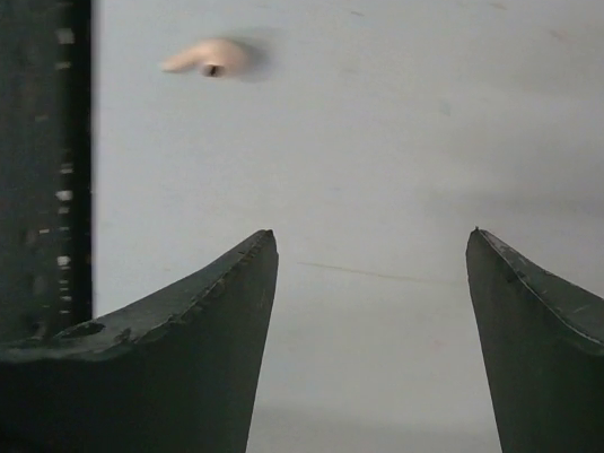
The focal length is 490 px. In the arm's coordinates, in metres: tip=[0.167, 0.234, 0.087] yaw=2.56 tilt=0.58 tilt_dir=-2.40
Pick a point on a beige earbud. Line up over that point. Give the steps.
Beige earbud: pixel (218, 57)
Spot straight below the gripper: (346, 167)
Offset right in the image ≈ -0.050 m
Offset up in the image ≈ 0.049 m
Image right, in the arm's axes = (cos(yaw), sin(yaw)) = (cos(2.56), sin(2.56)) = (-0.836, 0.549)
Image up, in the arm's axes = (-sin(yaw), cos(yaw)) = (-0.549, -0.836)
Move = offset right * image right + offset up * image up = -0.050 * (-0.836, 0.549) + 0.049 * (-0.549, -0.836) = (0.015, -0.068) m
New position = tip + move = (0.167, 0.234) + (0.015, -0.068) = (0.182, 0.166) m
Distance to move = sqrt(0.015^2 + (-0.068)^2) = 0.070 m
Lined up before the move (within 0.02 m)? 0.070 >= 0.02, so no
